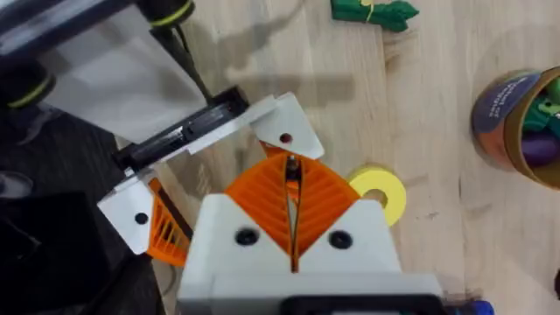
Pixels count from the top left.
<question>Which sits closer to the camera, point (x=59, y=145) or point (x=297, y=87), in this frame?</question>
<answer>Point (x=297, y=87) is the nearer one.</answer>
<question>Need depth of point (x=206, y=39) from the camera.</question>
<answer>39.3cm or so.</answer>
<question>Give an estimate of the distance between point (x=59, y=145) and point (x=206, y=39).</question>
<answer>~117.7cm</answer>
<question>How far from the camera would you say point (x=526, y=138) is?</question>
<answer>I'd say 40.2cm.</answer>
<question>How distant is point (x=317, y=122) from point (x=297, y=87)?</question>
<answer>Around 5.2cm, point to point.</answer>
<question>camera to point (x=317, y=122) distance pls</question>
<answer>Roughly 42.2cm from the viewpoint.</answer>
